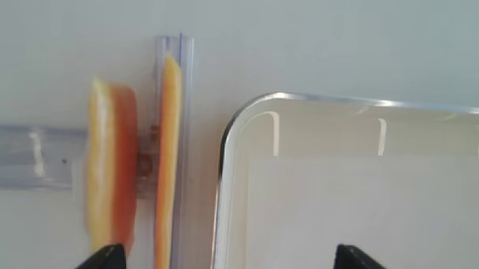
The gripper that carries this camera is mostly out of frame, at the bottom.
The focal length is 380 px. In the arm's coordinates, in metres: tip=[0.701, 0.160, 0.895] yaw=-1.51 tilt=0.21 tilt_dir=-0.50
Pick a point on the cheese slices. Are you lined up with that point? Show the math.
Cheese slices: pixel (112, 180)
Going straight down, the gripper lands at: (207, 184)
Error right in the image ≈ -0.038 m
Error up in the image ≈ 0.023 m
Image right, in the arm's axes = (cos(yaw), sin(yaw)) = (cos(-1.51), sin(-1.51)) = (0.061, -0.998)
Image up, in the arm's axes = (-sin(yaw), cos(yaw)) = (0.998, 0.061)
Move = error right × image right + error up × image up = -0.038 × (0.061, -0.998) + 0.023 × (0.998, 0.061) = (0.021, 0.039) m
Goal = tip + move = (0.701, 0.160) + (0.021, 0.039) = (0.722, 0.199) m
Length of the move = √(0.021² + 0.039²) = 0.044 m
Lined up (within 0.02 m)? 0.044 ≥ 0.02, so no
